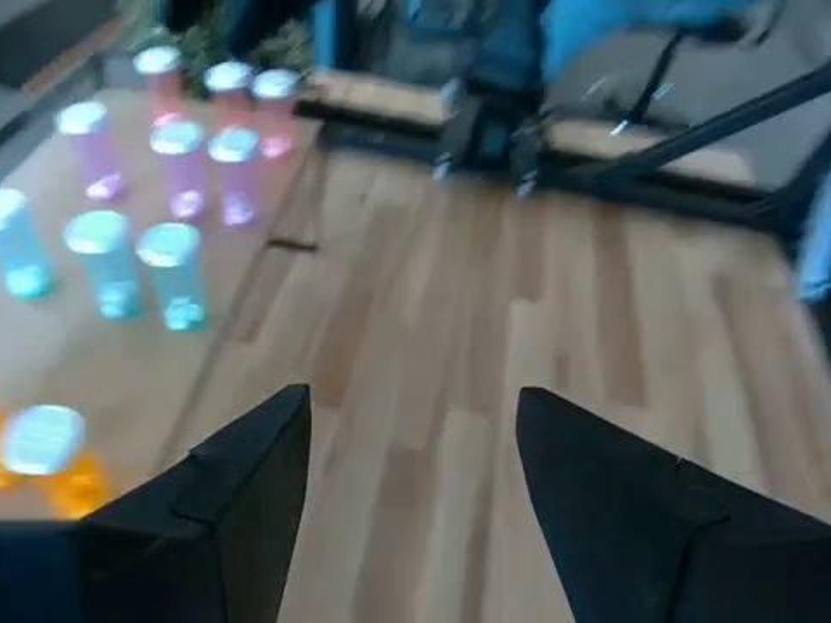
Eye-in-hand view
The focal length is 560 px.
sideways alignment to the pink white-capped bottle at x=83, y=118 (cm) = 19.7 to the left
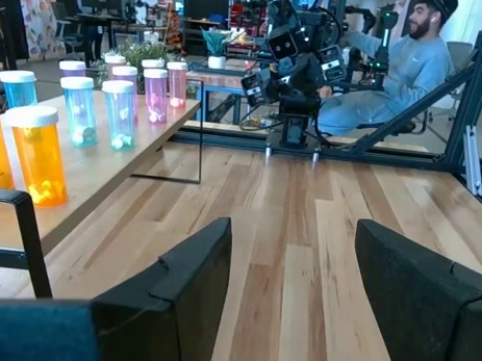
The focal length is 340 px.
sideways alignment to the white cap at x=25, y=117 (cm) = 15.4 to the left
